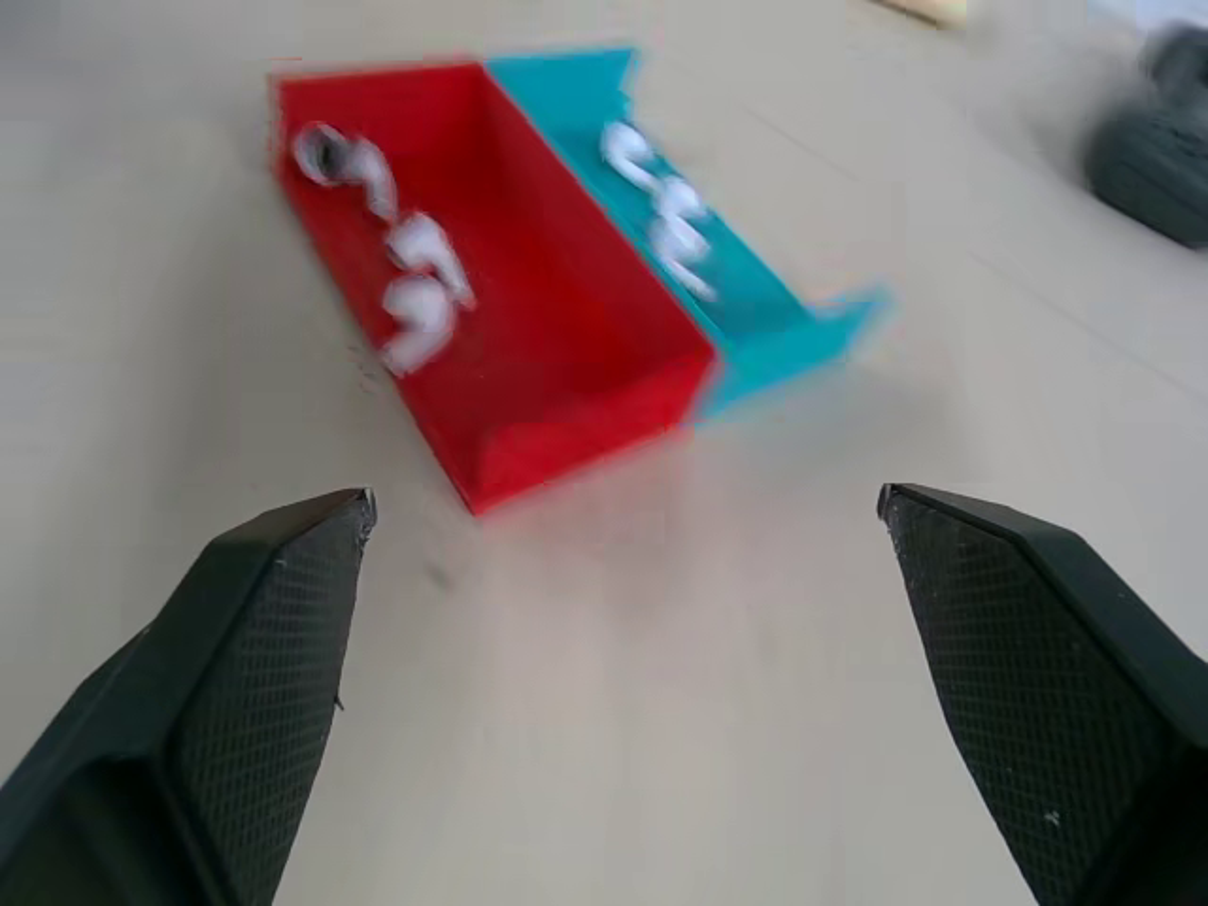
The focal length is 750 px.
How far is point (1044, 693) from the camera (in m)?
0.069
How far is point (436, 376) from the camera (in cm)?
24.5
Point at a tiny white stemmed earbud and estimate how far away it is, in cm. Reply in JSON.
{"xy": [418, 244], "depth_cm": 25.6}
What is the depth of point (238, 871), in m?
0.063
